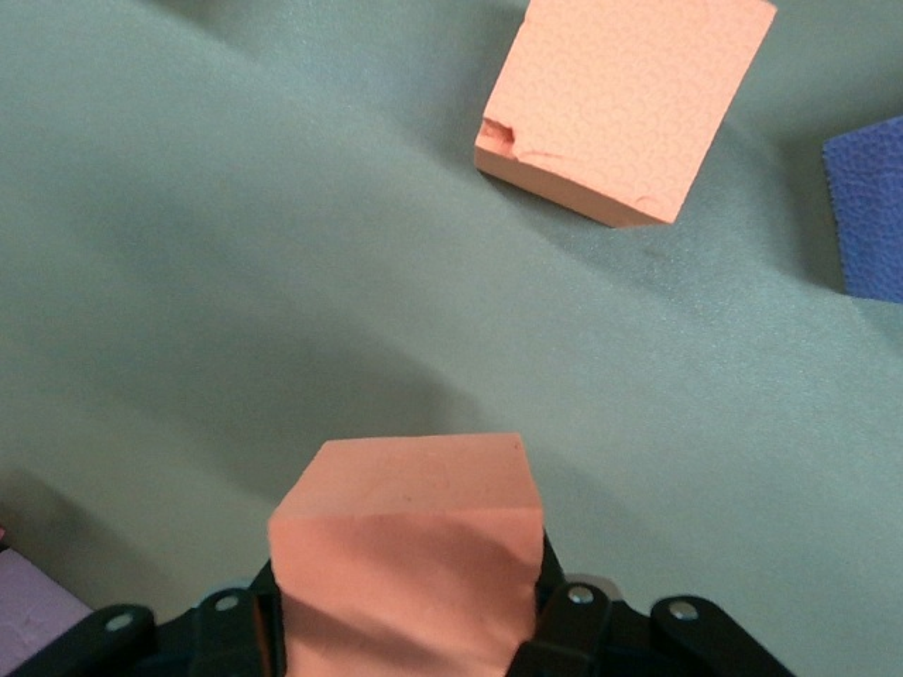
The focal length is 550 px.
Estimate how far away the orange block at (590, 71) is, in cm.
14.3
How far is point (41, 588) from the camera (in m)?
0.239
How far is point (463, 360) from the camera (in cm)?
21.8
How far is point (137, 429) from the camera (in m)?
0.231
